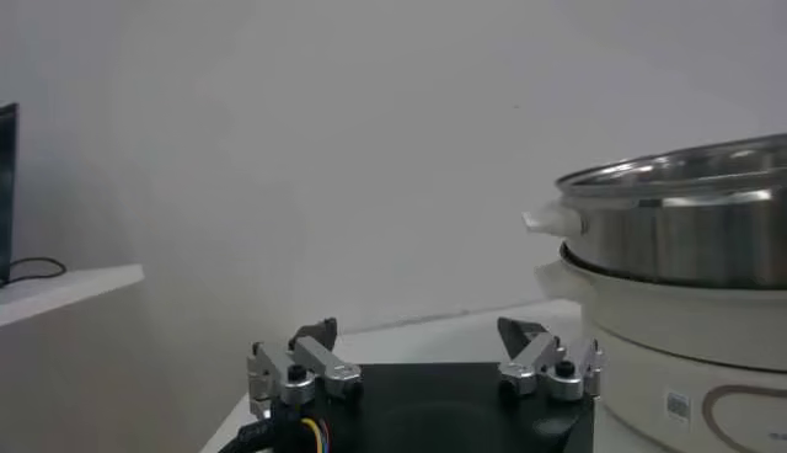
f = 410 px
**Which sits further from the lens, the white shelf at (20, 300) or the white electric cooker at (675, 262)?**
white shelf

